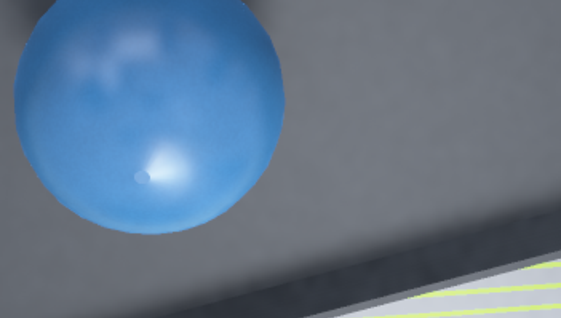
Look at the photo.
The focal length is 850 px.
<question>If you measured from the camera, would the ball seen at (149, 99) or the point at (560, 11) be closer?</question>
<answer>the ball seen at (149, 99)</answer>
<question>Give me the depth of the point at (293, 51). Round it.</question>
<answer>0.24 m</answer>
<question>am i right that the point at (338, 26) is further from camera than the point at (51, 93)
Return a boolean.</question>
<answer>true</answer>
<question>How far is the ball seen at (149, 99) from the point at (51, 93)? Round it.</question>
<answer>0.02 m</answer>
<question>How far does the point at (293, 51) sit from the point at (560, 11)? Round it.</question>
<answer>0.08 m</answer>
